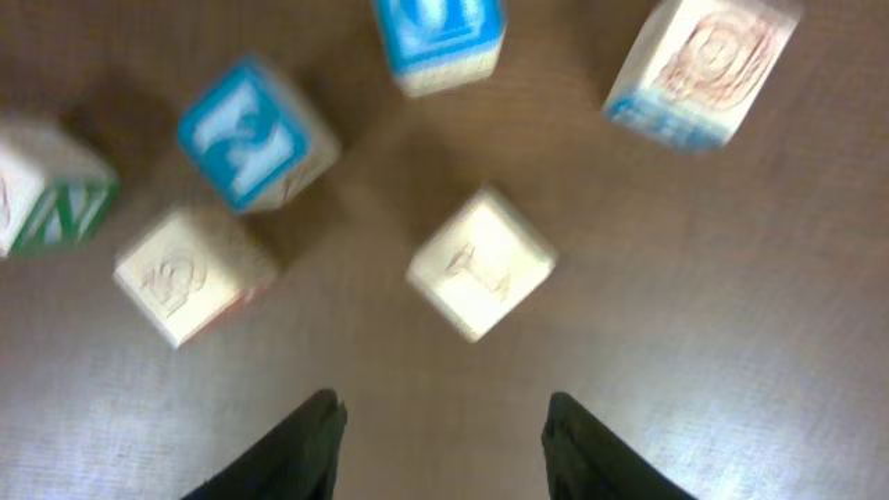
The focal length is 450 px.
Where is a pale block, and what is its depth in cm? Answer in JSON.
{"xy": [481, 261], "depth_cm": 12.8}
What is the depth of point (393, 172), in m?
0.16
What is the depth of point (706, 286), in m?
0.16
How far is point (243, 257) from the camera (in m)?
0.15
